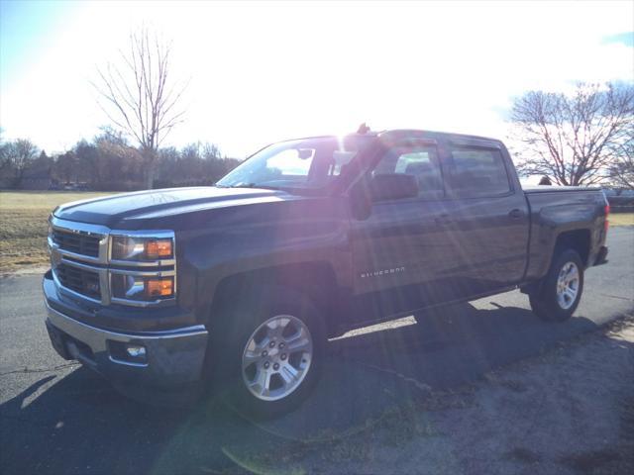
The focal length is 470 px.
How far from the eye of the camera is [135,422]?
3256mm

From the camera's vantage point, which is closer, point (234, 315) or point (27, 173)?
point (234, 315)

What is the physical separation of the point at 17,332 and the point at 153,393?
2994 millimetres

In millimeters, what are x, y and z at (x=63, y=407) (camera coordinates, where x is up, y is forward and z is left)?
(-1226, 3408, 1827)

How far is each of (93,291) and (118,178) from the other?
2677 inches

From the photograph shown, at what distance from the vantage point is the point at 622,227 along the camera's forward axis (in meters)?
24.1

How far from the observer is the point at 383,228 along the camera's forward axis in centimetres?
379

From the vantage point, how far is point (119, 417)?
3.31m

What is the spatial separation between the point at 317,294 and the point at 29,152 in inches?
3224

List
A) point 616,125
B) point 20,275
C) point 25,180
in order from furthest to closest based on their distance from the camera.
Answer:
1. point 25,180
2. point 616,125
3. point 20,275

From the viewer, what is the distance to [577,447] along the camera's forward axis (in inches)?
119

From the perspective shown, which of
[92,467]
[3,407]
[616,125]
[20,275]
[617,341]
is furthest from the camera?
[616,125]

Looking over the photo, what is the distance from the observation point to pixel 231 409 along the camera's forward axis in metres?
3.47

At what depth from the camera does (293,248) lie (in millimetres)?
3238

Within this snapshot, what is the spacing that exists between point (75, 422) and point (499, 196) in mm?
4325

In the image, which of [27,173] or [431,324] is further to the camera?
[27,173]

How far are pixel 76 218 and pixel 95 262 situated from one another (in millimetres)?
489

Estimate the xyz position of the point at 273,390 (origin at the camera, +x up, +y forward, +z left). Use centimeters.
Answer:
(-108, 333, 30)

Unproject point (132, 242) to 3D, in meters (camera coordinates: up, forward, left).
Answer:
(-0.03, 2.78, 1.09)

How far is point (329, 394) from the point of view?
373cm

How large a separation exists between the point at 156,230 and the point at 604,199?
6010mm

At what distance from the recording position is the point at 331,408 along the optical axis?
3.50 meters
